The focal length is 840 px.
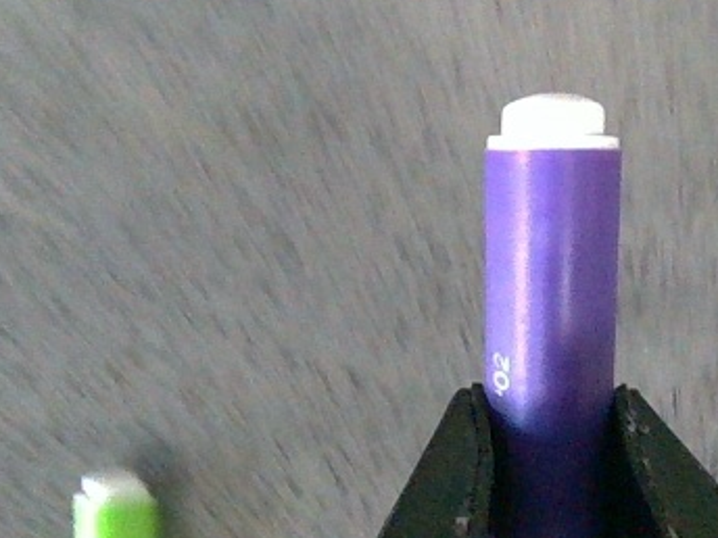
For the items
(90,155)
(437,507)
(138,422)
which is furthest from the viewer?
(90,155)

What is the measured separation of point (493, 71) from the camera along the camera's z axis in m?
0.21

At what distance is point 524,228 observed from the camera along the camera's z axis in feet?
0.28

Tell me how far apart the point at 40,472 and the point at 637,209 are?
0.16 meters

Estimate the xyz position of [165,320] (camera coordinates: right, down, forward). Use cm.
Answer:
(-4.8, 1.3, 21.8)

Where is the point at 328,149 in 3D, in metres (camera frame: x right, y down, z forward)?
(-0.007, -0.031, 0.217)

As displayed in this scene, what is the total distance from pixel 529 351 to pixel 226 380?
0.435 ft

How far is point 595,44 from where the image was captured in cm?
20.1

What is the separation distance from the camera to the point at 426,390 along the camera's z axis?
191mm

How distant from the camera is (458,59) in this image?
0.696 feet

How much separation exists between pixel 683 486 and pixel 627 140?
0.13 m

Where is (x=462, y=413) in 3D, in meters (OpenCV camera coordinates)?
(0.012, 0.016, 0.094)

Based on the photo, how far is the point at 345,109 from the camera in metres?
0.22

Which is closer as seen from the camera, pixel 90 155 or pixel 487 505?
pixel 487 505

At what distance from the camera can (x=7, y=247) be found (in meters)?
0.24

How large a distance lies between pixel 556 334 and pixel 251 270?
0.452 feet

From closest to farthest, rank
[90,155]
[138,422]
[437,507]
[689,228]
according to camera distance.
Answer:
[437,507] → [689,228] → [138,422] → [90,155]

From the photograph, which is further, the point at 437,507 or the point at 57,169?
the point at 57,169

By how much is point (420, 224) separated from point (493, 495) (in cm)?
12.8

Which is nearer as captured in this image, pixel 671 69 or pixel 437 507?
pixel 437 507

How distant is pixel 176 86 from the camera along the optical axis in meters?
0.24

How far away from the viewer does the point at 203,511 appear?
7.87 inches
